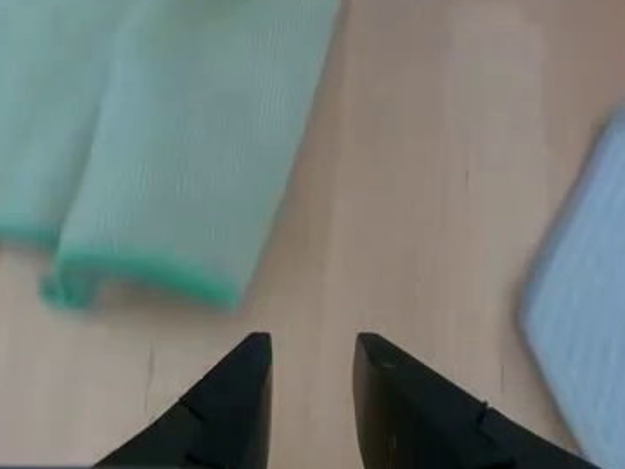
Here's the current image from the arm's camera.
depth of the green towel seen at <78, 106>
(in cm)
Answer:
25.1 cm.
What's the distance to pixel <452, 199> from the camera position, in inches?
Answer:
9.8 in.
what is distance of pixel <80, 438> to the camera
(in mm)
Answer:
206 mm.
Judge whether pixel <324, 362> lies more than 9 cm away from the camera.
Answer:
Yes.
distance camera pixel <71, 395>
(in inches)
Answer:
8.3 in.
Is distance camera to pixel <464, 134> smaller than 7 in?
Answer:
No.
